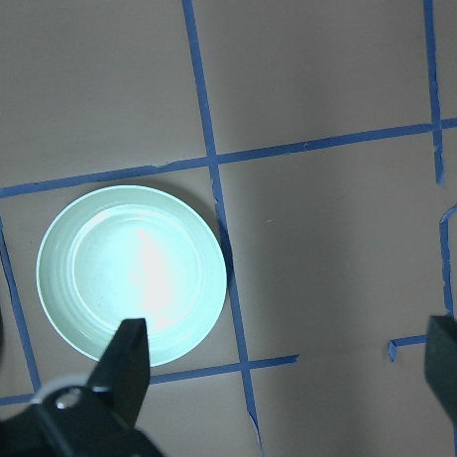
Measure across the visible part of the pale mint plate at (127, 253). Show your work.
Actual span ≈ 19.5 cm
Edge pixels: (36, 264), (225, 284)
Span in pixels = √((225 - 36)² + (284 - 264)²) = 190 px
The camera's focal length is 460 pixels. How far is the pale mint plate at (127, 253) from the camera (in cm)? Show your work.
Distance = focal length · actual span / span in pixels = 460 · 19.5 / 190 = 47.2 cm
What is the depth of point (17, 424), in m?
0.100
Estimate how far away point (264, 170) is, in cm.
48.9
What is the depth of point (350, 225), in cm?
50.3
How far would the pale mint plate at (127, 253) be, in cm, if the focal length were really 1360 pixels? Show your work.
Distance = focal length · actual span / span in pixels = 1360 · 19.5 / 190 = 139.6 cm
